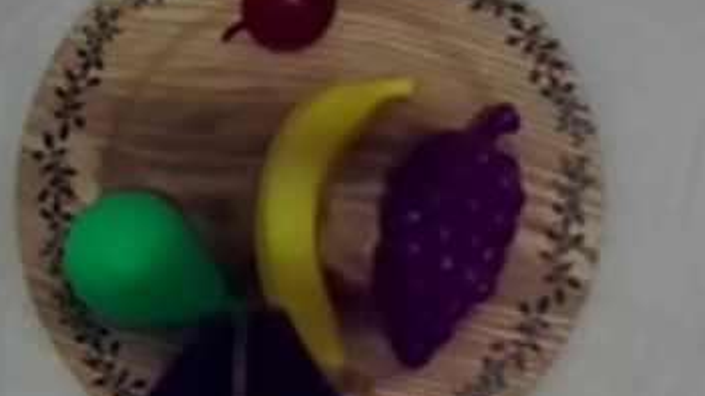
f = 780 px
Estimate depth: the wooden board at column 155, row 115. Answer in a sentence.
I'd estimate 39.9 cm.
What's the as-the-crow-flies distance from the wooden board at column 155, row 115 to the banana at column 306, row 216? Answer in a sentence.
They're about 10.2 cm apart.
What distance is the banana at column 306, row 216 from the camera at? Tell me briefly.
Maybe 36.4 cm.
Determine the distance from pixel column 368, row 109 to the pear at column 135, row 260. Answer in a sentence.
My estimate is 13.3 cm.
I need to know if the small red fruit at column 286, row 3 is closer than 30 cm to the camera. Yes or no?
no
